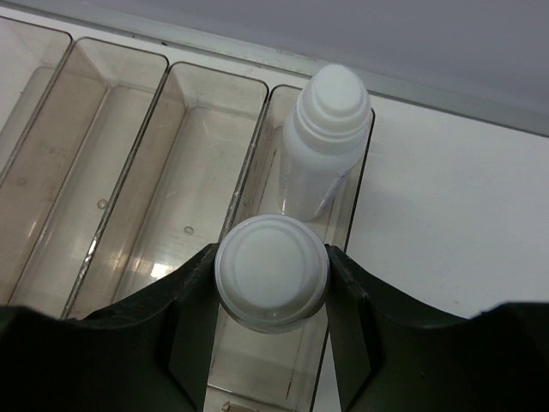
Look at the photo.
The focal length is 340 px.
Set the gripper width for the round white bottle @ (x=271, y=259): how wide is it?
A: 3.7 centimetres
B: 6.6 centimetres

A

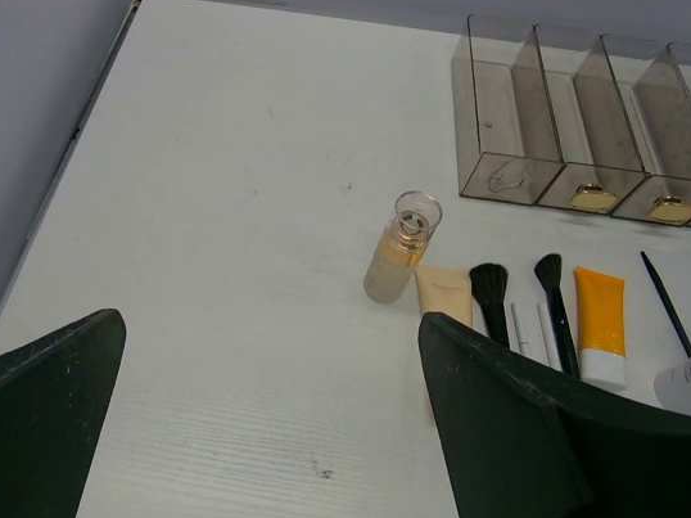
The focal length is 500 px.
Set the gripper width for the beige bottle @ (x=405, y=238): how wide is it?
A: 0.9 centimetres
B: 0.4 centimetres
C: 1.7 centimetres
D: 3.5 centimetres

D

